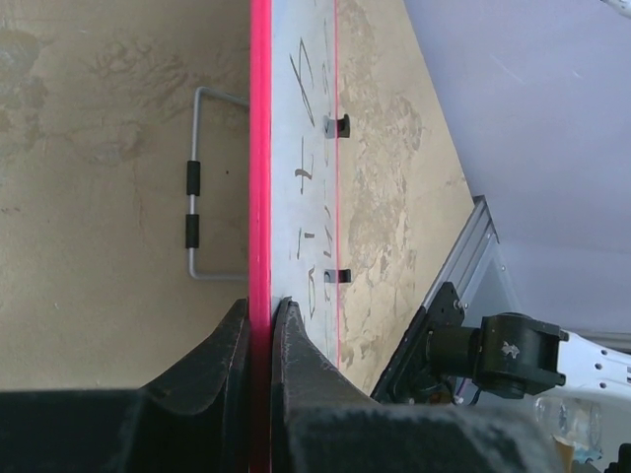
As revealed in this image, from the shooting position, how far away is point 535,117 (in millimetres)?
617

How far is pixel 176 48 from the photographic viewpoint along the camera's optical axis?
1.061 ft

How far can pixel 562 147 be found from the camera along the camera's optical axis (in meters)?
0.622

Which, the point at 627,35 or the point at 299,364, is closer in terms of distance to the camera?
the point at 299,364

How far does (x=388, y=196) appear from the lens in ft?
1.748

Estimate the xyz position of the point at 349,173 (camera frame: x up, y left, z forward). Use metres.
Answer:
(0.069, -0.037, 0.476)

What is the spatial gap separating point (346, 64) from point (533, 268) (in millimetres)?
516

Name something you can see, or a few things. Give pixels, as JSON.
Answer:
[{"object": "wire stand", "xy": [194, 187]}]

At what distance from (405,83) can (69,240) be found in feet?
1.556

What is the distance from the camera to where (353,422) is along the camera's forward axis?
0.106ft

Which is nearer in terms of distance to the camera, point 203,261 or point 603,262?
point 203,261

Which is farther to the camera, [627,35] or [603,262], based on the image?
[603,262]

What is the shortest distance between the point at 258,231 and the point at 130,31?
0.256m

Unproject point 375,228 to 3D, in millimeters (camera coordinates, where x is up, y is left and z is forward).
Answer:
(10, -69, 507)

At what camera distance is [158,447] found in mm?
42

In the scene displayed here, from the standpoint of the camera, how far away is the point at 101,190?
0.898ft

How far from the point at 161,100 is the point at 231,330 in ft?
0.843

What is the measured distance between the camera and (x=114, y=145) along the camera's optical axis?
282mm
